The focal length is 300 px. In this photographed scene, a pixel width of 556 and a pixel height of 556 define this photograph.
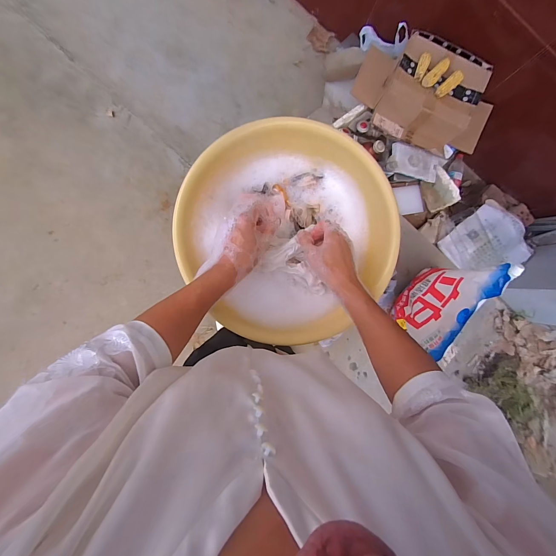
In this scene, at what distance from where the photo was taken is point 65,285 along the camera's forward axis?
1428 mm

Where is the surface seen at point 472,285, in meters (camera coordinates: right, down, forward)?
(0.540, 0.021, 0.820)

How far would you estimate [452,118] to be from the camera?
1153 millimetres

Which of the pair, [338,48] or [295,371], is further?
[338,48]

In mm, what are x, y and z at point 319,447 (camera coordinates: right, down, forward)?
(35, 141, 247)

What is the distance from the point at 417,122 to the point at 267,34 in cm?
98.4

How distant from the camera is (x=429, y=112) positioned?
1112mm

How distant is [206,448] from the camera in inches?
8.53

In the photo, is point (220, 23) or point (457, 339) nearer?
point (457, 339)

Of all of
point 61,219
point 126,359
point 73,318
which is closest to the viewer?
point 126,359

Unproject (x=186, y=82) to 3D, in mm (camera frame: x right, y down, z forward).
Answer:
(-476, -1020, 1541)

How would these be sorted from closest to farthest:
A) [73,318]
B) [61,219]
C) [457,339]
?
[457,339] → [73,318] → [61,219]

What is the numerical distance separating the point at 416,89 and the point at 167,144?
1.056 meters

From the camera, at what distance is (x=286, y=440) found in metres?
0.249

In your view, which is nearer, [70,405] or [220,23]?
[70,405]

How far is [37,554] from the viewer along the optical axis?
0.142 metres

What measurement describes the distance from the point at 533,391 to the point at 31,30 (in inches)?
130.25

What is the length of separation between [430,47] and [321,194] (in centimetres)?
95.5

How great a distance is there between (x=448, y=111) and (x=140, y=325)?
1.336m

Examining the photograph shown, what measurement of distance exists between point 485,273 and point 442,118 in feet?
2.365

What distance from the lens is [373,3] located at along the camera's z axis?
1.320m

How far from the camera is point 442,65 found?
3.598 ft

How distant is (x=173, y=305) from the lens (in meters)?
0.397
